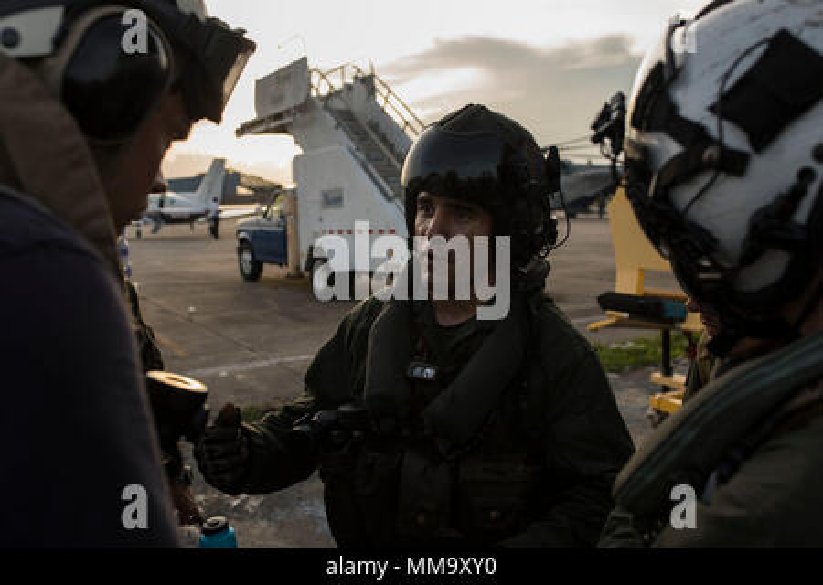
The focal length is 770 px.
Side to side, the width of the man in green flight suit @ (x=448, y=382) is about 0.64m.
